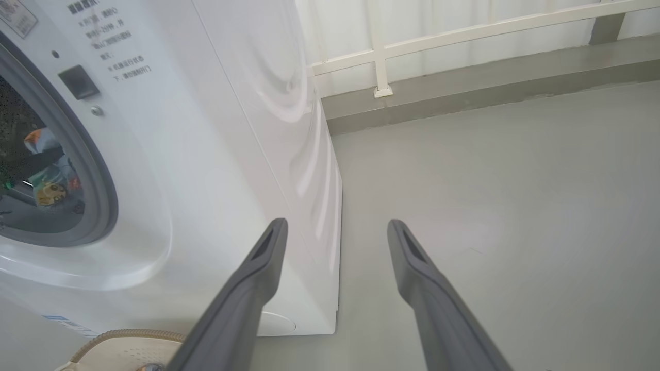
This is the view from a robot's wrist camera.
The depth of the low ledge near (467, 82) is 90.3cm.
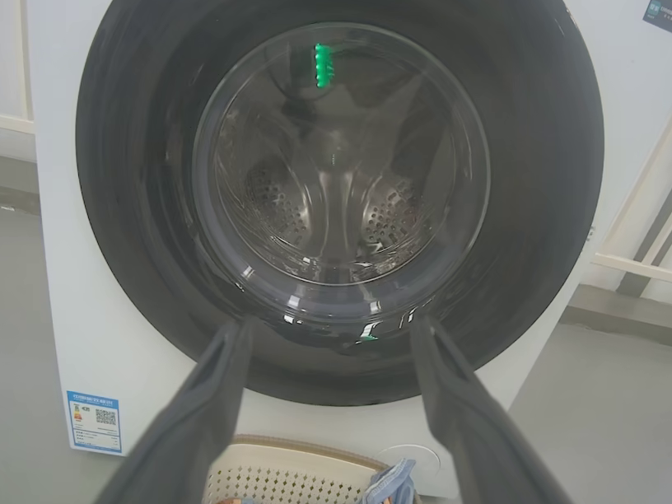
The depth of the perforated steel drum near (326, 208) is 44.9cm.
